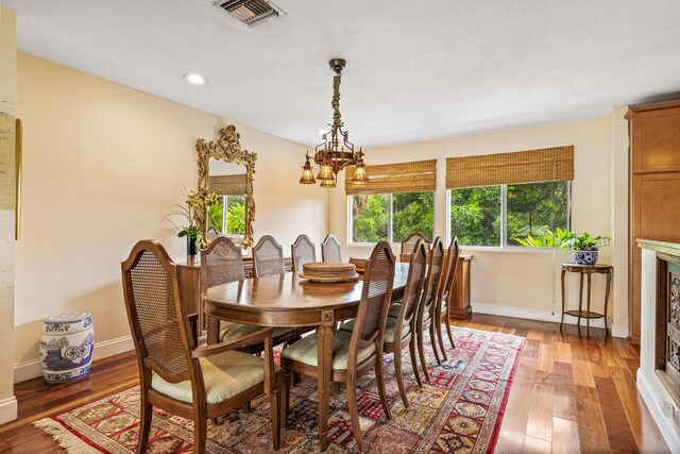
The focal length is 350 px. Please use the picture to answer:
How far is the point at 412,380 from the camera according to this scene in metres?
2.68

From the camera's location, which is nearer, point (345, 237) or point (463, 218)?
point (463, 218)

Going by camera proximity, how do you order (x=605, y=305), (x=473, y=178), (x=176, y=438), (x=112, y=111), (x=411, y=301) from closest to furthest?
(x=176, y=438)
(x=411, y=301)
(x=112, y=111)
(x=605, y=305)
(x=473, y=178)

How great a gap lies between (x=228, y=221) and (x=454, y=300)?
10.0 ft

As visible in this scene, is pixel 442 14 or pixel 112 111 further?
pixel 112 111

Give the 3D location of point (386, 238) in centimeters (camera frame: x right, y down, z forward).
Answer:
(75, 19, 571)

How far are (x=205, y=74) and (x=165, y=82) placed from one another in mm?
467

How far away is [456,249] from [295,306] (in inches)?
73.0

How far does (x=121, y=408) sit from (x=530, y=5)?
139 inches

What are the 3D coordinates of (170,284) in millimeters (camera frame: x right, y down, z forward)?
(-686, 232, 1421)

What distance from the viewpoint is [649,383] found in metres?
2.31

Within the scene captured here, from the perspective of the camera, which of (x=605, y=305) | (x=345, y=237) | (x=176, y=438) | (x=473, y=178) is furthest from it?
(x=345, y=237)

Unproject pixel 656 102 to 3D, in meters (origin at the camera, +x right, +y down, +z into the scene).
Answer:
(3.26, -1.28, 3.62)

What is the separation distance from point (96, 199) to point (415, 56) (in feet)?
9.77

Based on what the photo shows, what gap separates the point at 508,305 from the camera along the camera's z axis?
466 centimetres

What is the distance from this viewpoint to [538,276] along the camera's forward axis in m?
4.49

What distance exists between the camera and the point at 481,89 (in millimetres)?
3305

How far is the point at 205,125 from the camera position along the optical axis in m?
4.06

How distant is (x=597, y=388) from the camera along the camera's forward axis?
8.39 feet

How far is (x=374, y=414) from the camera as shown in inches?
85.6

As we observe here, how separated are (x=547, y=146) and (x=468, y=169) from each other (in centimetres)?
98

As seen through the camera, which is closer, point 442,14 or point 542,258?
point 442,14

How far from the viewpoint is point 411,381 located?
266 cm
